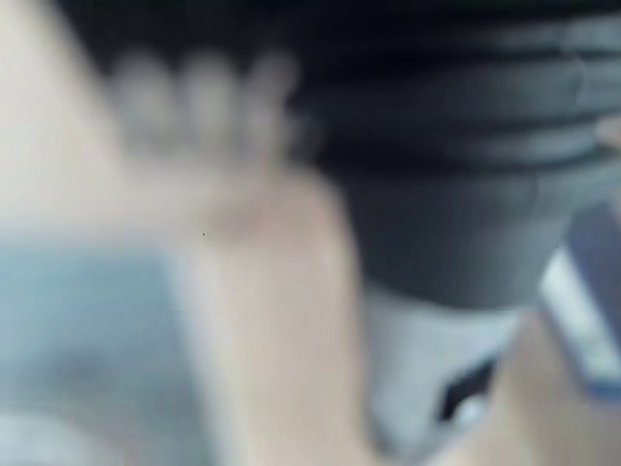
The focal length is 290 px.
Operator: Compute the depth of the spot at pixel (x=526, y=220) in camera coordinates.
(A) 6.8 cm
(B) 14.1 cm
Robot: A
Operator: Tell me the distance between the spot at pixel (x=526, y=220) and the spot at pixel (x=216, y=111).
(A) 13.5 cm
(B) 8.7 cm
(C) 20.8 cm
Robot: B
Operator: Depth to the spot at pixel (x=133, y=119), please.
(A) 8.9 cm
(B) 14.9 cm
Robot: A
